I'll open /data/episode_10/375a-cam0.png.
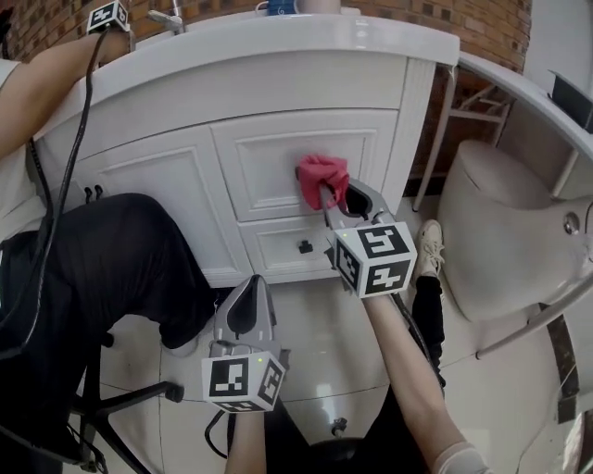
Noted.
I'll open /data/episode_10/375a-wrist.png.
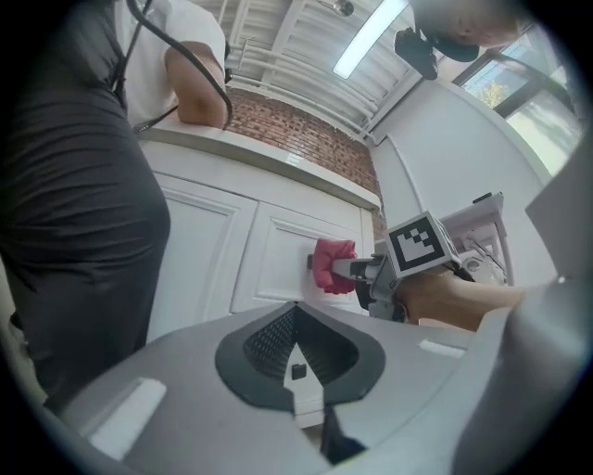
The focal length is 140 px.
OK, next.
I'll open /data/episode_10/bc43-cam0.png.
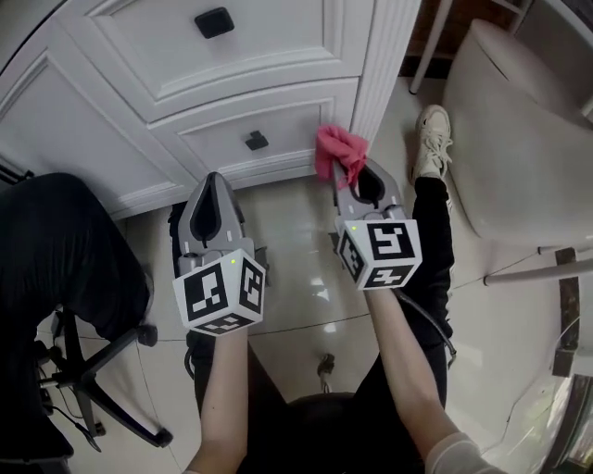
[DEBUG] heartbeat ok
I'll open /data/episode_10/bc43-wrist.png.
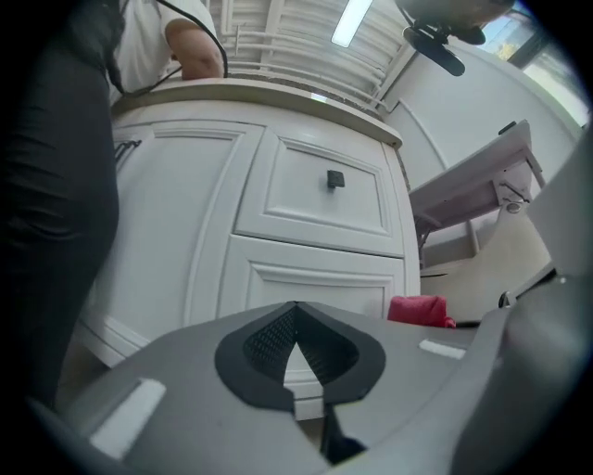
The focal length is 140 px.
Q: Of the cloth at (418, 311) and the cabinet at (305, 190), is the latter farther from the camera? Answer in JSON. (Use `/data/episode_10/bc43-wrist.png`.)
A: {"estimate": true}
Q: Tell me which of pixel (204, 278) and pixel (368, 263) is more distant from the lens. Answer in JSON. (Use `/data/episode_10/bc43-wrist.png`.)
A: {"estimate": "pixel (368, 263)"}
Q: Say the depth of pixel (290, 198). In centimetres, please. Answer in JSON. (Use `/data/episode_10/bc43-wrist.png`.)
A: {"estimate_cm": 20}
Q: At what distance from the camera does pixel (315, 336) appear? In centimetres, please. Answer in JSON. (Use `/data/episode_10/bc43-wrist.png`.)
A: {"estimate_cm": 8}
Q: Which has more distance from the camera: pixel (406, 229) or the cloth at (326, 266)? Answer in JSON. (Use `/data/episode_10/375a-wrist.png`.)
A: {"estimate": "cloth at (326, 266)"}
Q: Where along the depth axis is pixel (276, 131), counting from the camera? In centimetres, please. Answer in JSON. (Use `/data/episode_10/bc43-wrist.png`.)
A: {"estimate_cm": 23}
